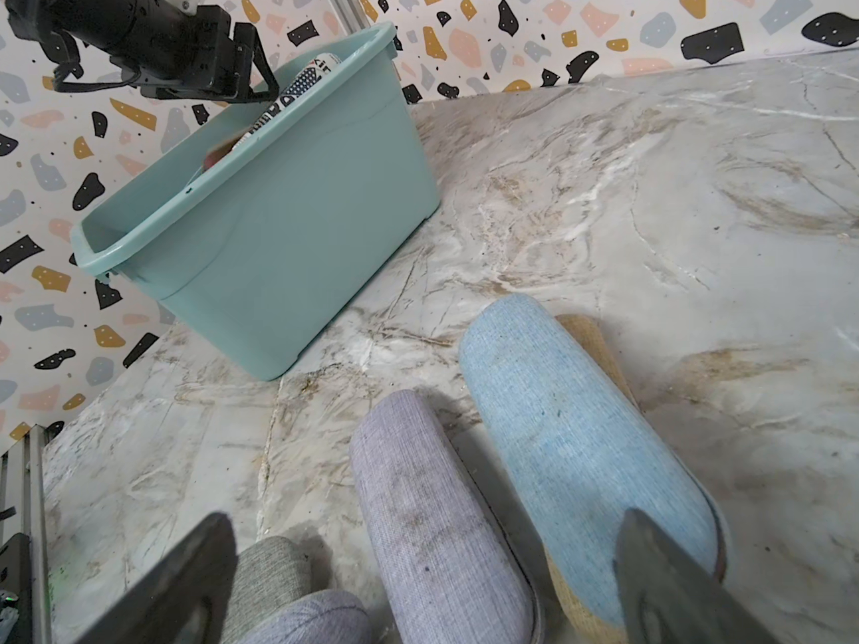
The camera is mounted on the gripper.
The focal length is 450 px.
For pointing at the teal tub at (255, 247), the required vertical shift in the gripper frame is down.
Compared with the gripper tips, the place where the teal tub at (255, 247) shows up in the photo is higher.
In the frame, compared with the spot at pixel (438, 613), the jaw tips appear higher.
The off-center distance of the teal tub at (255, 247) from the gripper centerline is 14.1 centimetres left.
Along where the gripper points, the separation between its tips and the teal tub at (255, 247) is 27.3 centimetres.
